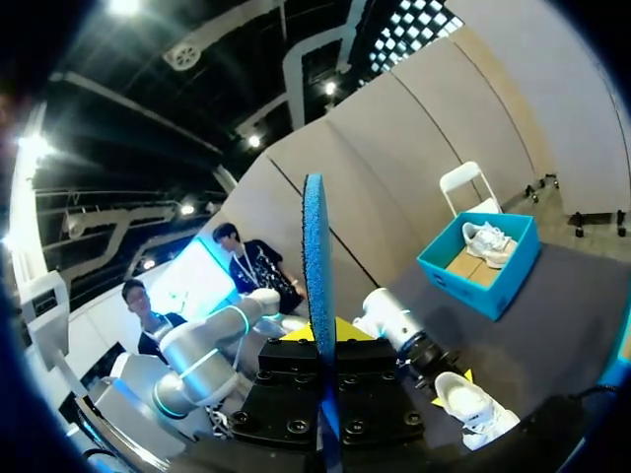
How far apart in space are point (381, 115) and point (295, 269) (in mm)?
1656

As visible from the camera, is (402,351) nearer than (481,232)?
Yes

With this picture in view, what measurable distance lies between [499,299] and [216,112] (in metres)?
4.547

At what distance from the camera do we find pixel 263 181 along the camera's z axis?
1.628 metres

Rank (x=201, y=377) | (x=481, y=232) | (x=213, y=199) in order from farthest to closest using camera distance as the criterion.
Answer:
(x=213, y=199) > (x=481, y=232) > (x=201, y=377)

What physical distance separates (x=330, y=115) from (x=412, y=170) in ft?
3.034

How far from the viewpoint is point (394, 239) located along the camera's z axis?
6.227 feet

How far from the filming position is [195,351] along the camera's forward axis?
1.077 feet

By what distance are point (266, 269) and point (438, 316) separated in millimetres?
1440

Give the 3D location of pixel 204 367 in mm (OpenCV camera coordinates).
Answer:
(-258, 259, 317)

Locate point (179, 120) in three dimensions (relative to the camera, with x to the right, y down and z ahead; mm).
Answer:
(-2634, -2158, 2485)

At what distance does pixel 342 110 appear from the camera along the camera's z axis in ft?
5.380

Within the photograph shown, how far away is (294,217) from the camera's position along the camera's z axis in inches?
66.89

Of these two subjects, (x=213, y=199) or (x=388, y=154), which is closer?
(x=388, y=154)

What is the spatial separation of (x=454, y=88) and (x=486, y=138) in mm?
586

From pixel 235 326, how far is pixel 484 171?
91.07 inches

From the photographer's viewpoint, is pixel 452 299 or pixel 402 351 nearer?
pixel 402 351

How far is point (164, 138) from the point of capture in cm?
249.8

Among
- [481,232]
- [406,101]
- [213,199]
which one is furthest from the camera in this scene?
[213,199]

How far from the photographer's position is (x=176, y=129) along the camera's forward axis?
8.525 ft

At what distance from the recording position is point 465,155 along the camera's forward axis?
1.562 m

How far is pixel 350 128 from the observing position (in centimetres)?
170.0

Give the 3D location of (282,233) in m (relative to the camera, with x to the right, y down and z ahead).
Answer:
(-0.407, -0.083, 1.795)
